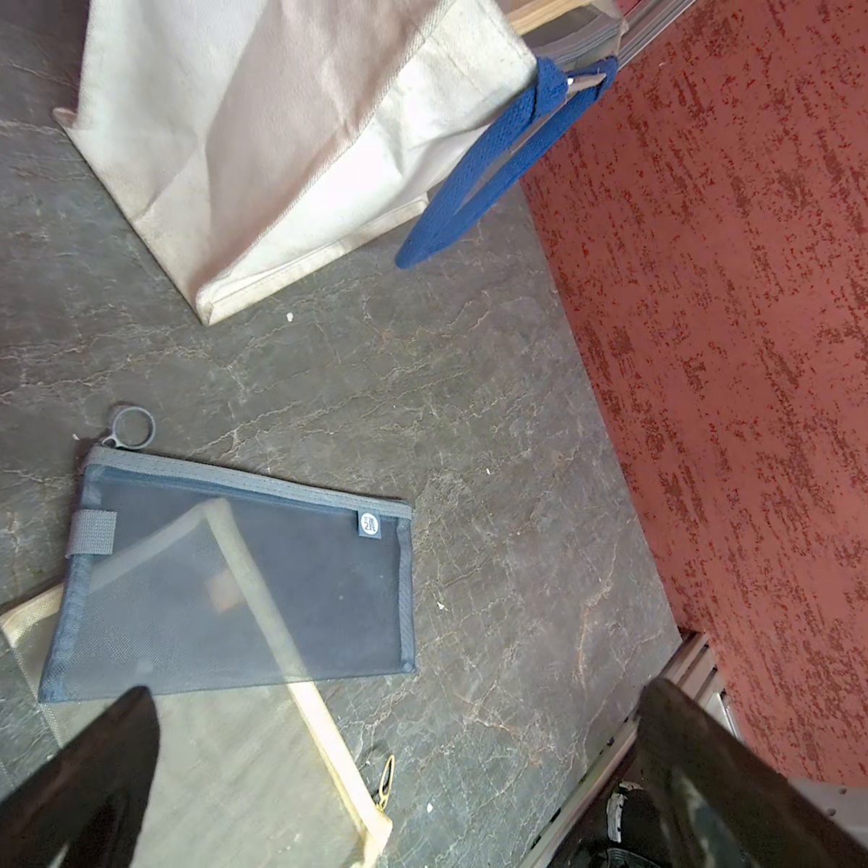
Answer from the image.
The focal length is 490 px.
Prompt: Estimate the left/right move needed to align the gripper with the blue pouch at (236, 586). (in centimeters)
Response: Left: 9.9cm.

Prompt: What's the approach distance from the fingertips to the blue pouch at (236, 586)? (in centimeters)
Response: ~16.2cm.

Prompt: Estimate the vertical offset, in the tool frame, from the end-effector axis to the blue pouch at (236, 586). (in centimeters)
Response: Down: 12.5cm.

